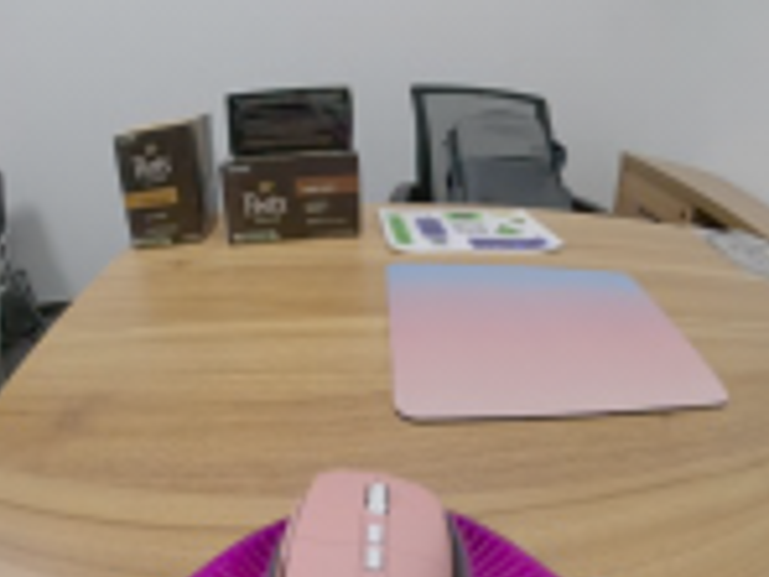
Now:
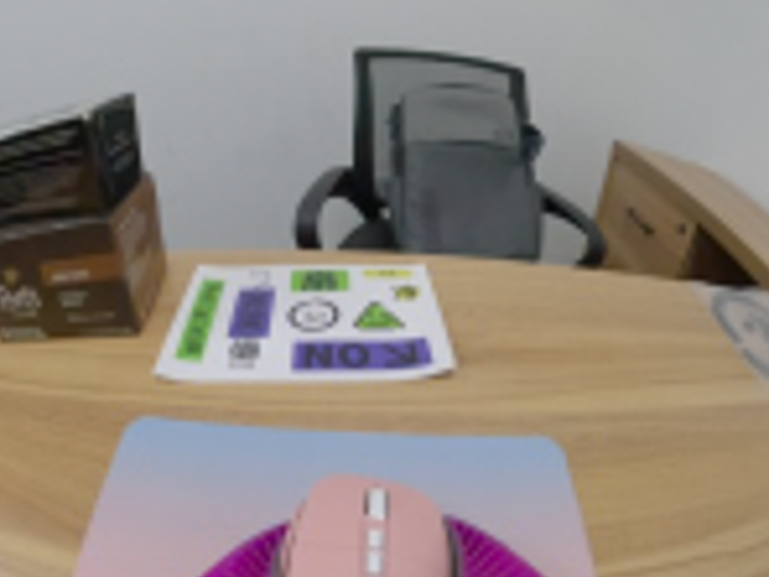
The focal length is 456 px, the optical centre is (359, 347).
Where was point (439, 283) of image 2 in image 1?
[536, 216]
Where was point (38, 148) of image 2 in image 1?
[305, 101]
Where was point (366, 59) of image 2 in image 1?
[420, 94]
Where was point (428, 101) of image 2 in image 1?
[476, 126]
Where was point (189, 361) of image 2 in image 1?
[407, 244]
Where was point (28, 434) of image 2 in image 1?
[301, 279]
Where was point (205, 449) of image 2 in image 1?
[444, 273]
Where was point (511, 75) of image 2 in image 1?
[535, 103]
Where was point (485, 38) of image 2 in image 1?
[509, 74]
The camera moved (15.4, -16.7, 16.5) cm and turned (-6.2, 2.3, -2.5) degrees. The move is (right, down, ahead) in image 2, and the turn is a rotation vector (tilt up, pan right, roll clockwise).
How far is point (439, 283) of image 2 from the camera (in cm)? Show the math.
Same point in image 1: (536, 216)
Lens distortion: too large to triangulate
Estimated depth ≈ 39.0 cm
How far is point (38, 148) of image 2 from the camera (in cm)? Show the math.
Same point in image 1: (305, 101)
Lens distortion: too large to triangulate
Estimated depth ≈ 22.3 cm
